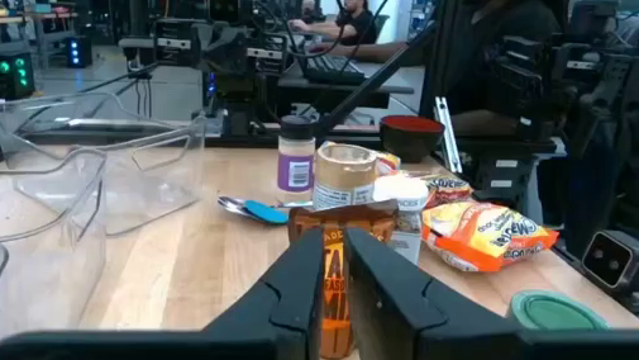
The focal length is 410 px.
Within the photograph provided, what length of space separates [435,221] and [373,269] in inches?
15.58

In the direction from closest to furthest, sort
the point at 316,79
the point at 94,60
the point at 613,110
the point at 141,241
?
the point at 141,241
the point at 613,110
the point at 316,79
the point at 94,60

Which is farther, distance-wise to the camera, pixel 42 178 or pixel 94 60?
pixel 94 60

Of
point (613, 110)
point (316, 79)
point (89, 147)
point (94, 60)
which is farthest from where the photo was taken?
point (94, 60)

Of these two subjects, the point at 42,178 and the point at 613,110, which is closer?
the point at 42,178

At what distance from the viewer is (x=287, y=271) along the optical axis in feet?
0.258

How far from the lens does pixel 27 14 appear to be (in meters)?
3.982

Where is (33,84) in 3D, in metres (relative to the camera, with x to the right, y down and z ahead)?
(-2.957, -0.986, 3.982)

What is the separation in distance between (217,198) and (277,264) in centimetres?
47.8

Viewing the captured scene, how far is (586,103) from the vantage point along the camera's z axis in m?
0.695

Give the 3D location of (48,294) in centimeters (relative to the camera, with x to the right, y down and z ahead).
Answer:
(-20.4, 8.6, 29.5)

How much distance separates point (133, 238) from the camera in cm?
43.0

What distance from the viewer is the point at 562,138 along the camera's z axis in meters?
0.850

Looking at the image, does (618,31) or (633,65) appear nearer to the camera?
(633,65)

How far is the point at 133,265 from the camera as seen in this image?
15.26 inches

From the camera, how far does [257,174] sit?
2.063 ft

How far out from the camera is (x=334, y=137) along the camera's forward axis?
0.788 meters

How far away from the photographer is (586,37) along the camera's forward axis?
700mm

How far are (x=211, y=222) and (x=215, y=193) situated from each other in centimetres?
8.3

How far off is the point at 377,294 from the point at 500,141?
83.6 cm

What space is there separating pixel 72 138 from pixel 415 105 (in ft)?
2.210

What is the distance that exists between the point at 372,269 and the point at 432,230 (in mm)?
383

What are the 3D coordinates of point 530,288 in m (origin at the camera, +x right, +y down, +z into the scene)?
(0.205, 0.105, 0.415)
